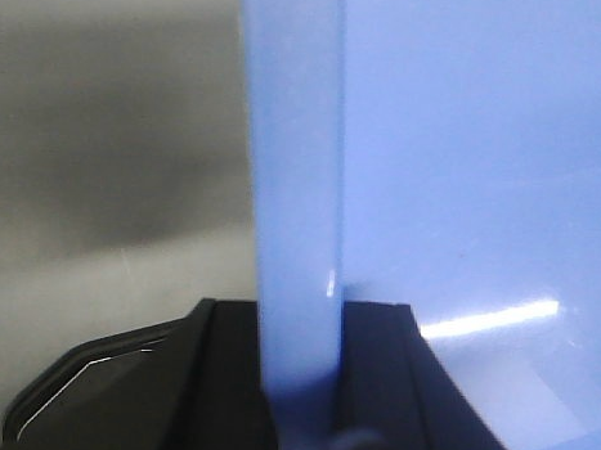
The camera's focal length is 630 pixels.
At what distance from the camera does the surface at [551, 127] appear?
6.2 in
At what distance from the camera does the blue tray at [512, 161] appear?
6.2 in
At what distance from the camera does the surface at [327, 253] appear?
3.3 in
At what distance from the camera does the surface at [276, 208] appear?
3.1 in
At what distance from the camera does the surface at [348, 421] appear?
3.2 in
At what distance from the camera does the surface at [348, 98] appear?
5.6 in
